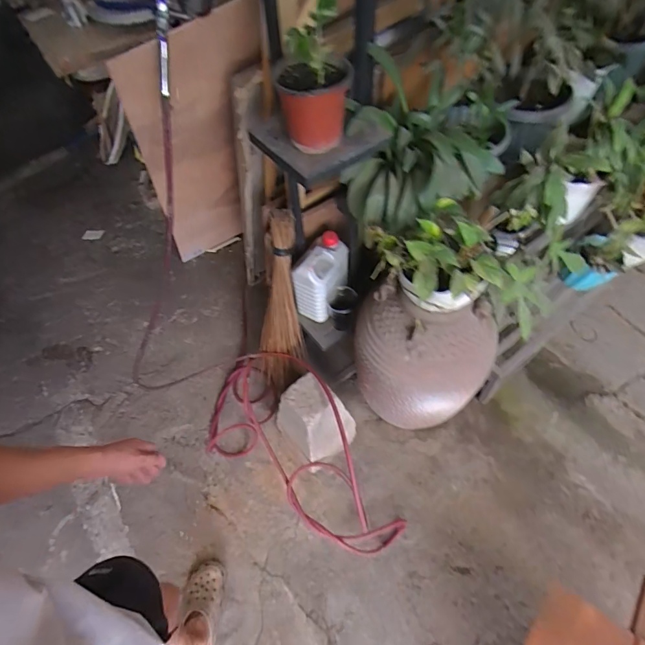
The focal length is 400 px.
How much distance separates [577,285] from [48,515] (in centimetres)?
189.7

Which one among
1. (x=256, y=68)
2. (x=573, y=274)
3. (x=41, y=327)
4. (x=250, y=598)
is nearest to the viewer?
(x=256, y=68)

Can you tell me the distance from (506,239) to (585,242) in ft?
1.588

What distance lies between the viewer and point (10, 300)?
5.967 feet

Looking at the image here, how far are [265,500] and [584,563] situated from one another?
94.0 cm

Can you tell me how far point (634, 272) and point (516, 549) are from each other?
1.181 metres

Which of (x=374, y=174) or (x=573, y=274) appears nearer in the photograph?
(x=374, y=174)

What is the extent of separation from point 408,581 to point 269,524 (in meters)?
0.436

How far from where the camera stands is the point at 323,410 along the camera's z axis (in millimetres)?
1119

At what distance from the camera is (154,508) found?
128.7 centimetres

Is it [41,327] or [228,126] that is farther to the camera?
[41,327]

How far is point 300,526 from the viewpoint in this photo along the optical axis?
1.202 metres

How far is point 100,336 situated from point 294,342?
91.4 centimetres

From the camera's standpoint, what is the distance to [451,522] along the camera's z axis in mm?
1223

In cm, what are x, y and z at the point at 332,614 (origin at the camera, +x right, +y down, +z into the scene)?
(2.8, 81.3, 112.2)

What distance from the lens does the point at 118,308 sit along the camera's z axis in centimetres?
170.8

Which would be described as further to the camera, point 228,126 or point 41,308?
point 41,308

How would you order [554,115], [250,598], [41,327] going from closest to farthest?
[554,115] < [250,598] < [41,327]

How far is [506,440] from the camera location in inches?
53.49

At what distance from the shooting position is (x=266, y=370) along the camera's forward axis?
1451mm

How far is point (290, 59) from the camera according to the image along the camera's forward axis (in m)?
0.695

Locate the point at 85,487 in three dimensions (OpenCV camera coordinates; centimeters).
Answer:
(-77.4, 54.0, 131.7)

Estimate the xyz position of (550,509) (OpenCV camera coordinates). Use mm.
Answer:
(694, 570, 1228)
